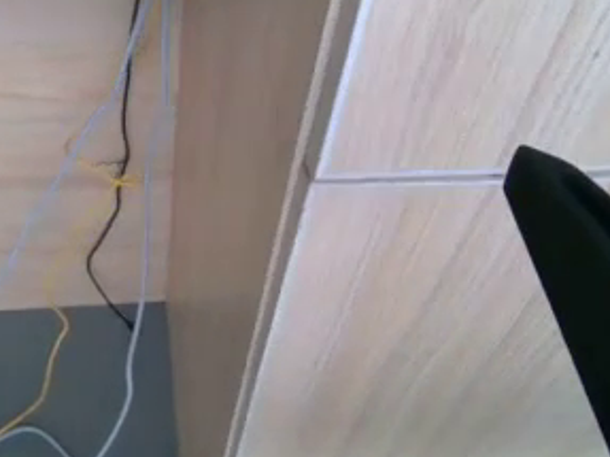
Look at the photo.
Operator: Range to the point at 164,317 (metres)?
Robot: Approximately 1.127 m
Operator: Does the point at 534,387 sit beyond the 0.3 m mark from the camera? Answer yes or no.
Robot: Yes
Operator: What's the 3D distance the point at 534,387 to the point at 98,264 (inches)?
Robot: Approximately 26.5 in
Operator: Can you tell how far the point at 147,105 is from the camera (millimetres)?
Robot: Approximately 826 mm
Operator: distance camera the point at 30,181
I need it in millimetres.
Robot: Approximately 889 mm
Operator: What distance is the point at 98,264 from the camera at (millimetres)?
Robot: Approximately 1053 mm
